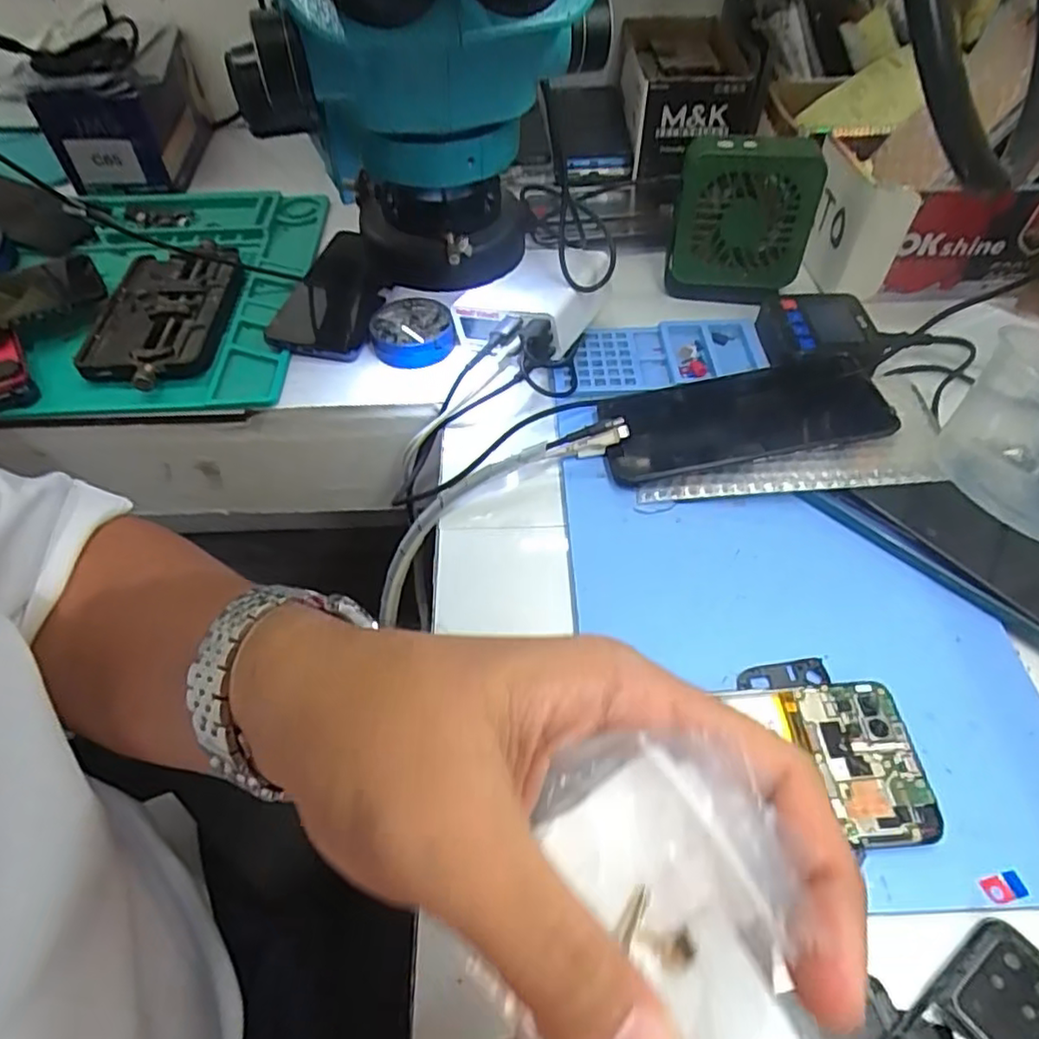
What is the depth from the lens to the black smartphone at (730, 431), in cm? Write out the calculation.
Edges: (604, 456), (886, 400)
Physical size across the view ~ 17.8 cm
Size in pixels = sqrt((886 - 604)**2 + (456 - 400)**2) = 288 px
Focal length ~ 660 px
Depth = focal length * physical size / size in pixels = 660 * 17.8 / 288 = 40.8 cm
